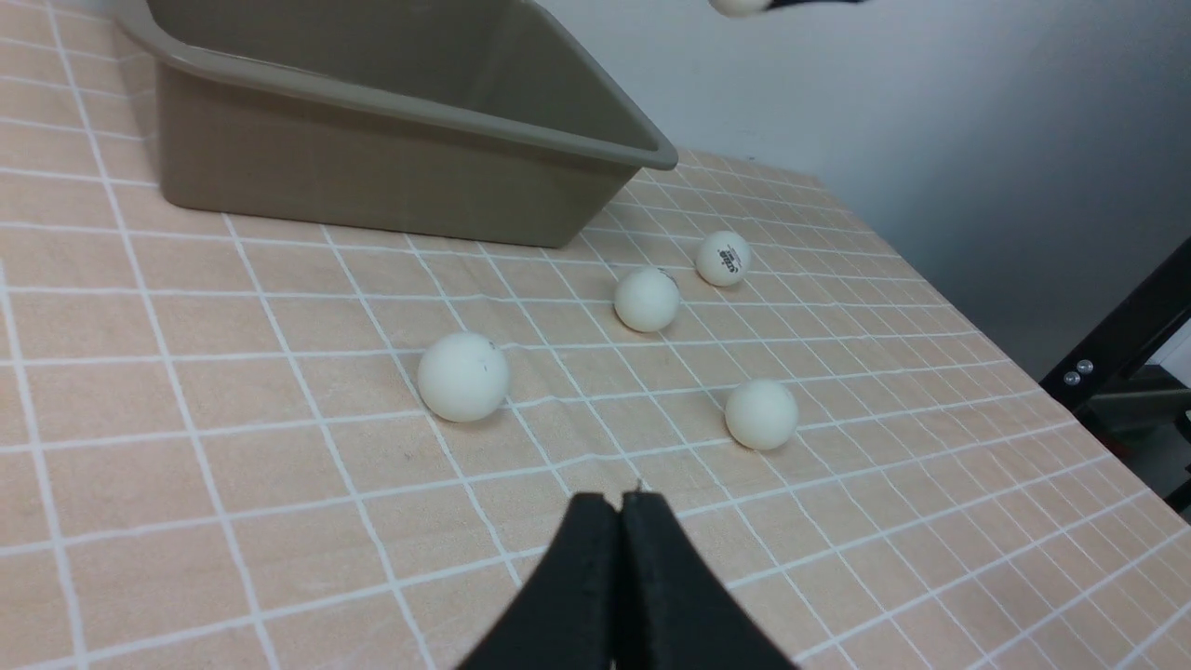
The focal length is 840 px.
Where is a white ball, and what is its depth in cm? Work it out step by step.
Pixel: (461, 366)
Edges: (431, 345), (495, 409)
Size in the image = √((495 - 431)² + (409 - 345)²) = 91 px
Actual size ≈ 3.7 cm
Distance = focal length · actual size / size in the image = 840 · 3.7 / 91 = 34.2 cm
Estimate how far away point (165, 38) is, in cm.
31.9
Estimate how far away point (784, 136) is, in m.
0.872
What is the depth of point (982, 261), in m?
1.284
